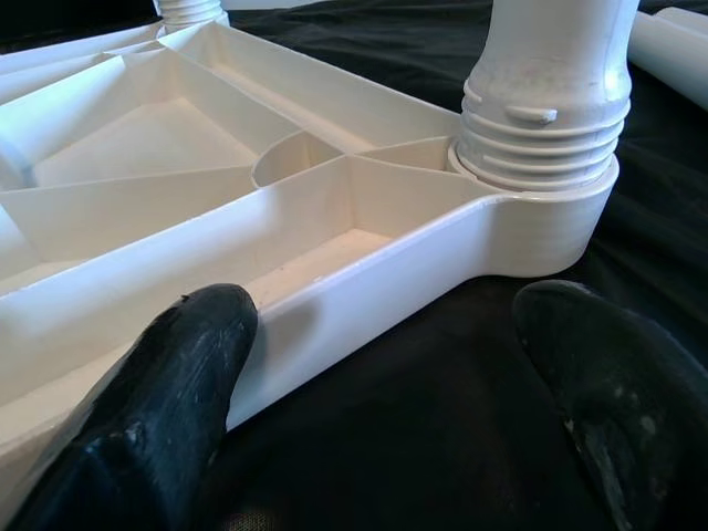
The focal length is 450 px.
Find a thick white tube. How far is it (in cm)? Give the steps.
Pixel: (547, 87)
Edge pixels: (465, 85), (627, 99)
Size in the image = √((627 − 465)² + (99 − 85)²) = 163 px
True size ≈ 4.6 cm
Distance = focal length × true size / size in the image = 450 × 4.6 / 163 = 12.7 cm
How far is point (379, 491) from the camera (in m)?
0.10
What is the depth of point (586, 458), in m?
0.07
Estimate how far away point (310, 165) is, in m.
0.20
